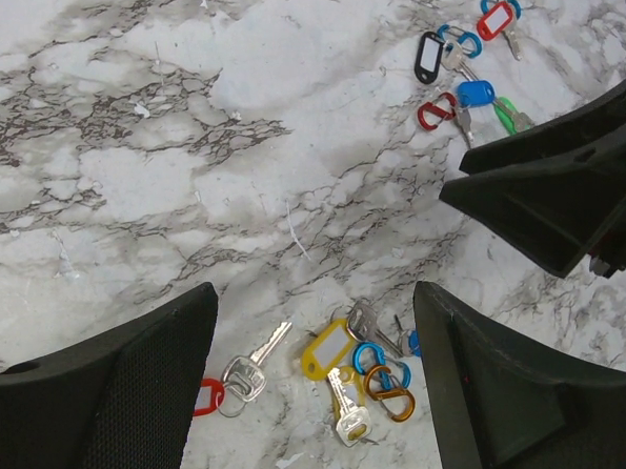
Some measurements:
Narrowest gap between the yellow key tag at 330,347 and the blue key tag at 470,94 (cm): 22
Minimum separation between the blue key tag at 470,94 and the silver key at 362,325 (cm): 20
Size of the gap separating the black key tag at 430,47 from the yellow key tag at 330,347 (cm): 21
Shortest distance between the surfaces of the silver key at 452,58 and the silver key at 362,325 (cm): 23
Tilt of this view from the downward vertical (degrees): 27
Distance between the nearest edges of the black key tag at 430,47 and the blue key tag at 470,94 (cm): 2
